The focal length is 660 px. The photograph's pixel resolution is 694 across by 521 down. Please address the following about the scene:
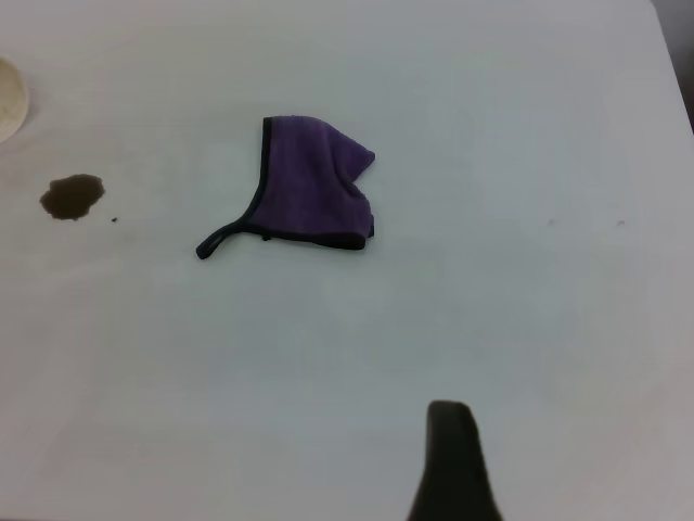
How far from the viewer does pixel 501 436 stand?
473 millimetres

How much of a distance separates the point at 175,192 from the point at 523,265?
307 mm

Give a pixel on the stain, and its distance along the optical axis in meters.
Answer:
(74, 198), 0.584 meters

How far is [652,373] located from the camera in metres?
0.50

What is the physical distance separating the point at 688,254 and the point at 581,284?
98 millimetres

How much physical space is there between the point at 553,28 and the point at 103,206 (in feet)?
1.60

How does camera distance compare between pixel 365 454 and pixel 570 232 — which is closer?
pixel 365 454

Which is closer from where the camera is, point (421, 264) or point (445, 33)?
point (421, 264)

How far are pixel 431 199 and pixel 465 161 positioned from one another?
56 millimetres

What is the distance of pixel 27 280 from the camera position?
0.54 meters

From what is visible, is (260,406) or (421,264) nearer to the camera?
(260,406)

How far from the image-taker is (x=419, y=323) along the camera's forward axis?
520mm

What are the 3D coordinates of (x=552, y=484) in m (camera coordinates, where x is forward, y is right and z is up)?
(0.456, 0.145, -0.150)

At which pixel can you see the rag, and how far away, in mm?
(315, 191), 579 mm

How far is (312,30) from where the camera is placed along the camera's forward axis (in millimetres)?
697

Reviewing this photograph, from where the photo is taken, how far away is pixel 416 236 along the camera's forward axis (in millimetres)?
563

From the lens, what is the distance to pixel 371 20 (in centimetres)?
70.7

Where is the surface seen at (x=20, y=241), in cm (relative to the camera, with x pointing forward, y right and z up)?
(56.0, -27.0, 2.1)

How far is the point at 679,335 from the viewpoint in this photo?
51.4cm
